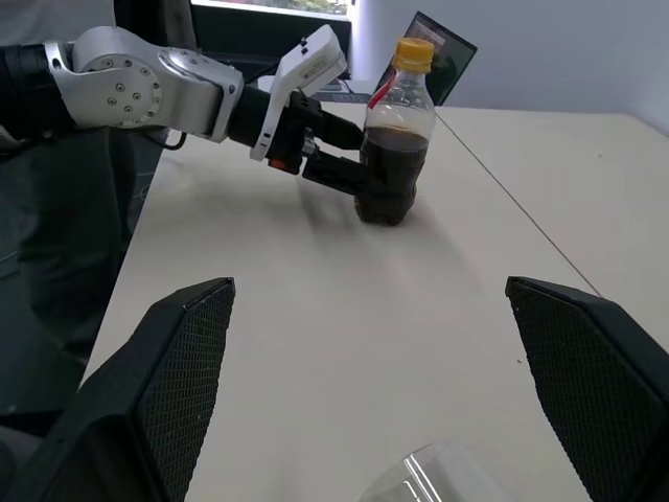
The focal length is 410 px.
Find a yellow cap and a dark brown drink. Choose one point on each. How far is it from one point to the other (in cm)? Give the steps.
Yellow cap: pixel (414, 52), depth ≈ 31.4 cm
Dark brown drink: pixel (393, 152), depth ≈ 34.2 cm
Difference across the image ≈ 7.1 cm
Depth difference = 34.2 - 31.4 = 2.8 cm
Total distance = sqrt(difference across the image^2 + depth difference^2) = sqrt(7.1^2 + 2.8^2) = 7.6 cm
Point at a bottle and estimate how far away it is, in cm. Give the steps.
Position in the image: (400, 119)
Edges: (383, 224), (414, 39)
Size in pixels = sqrt((414 - 383)^2 + (224 - 39)^2) = 188 px
True size ≈ 15.4 cm
Distance from the camera = focal length * true size / size in pixels = 410 * 15.4 / 188 = 33.6 cm
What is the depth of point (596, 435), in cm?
7.1
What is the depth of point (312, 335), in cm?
27.7
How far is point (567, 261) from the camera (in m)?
0.369
